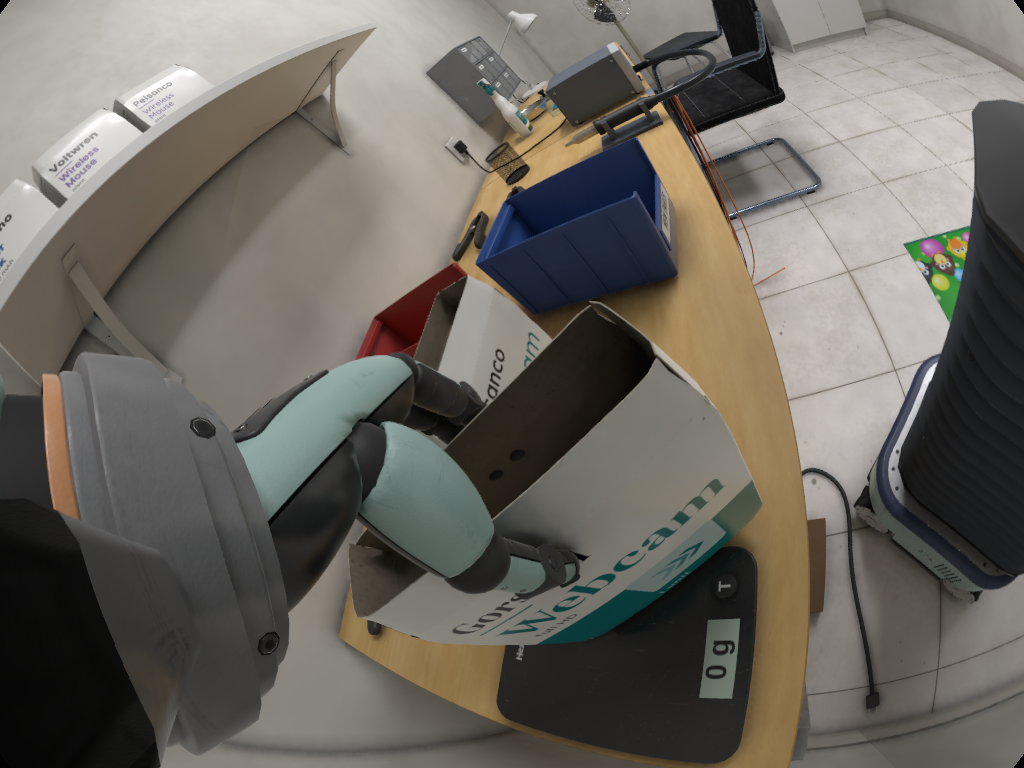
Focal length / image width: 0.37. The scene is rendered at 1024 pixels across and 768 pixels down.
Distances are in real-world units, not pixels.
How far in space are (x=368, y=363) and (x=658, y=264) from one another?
392 mm

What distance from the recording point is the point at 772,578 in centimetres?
20.7

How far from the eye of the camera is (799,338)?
0.94 meters

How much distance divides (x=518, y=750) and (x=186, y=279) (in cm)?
110.5

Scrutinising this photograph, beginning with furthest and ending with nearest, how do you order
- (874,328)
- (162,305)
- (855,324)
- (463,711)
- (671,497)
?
(855,324) > (874,328) > (463,711) > (162,305) > (671,497)

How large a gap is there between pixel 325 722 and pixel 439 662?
0.34 meters

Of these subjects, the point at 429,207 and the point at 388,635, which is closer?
the point at 388,635

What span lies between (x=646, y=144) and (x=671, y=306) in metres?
0.45

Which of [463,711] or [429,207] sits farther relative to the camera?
[429,207]

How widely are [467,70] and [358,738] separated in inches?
73.86

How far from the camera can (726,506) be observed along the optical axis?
0.551 ft

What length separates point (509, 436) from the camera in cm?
15.8

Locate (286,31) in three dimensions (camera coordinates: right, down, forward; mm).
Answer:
(-637, -996, 604)

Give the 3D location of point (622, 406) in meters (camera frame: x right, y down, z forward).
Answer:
(0.030, 0.006, 0.099)

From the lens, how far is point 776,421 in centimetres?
26.3

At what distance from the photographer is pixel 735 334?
0.33 metres

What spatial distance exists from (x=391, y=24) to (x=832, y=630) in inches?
93.86

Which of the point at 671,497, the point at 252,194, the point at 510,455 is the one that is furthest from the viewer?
the point at 252,194

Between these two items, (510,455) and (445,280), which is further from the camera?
(445,280)

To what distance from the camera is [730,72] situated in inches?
42.38

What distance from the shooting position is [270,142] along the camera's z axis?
0.57 m

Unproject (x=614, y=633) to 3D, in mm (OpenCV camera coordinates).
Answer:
(80, 196, 247)

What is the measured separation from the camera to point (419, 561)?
7.9cm
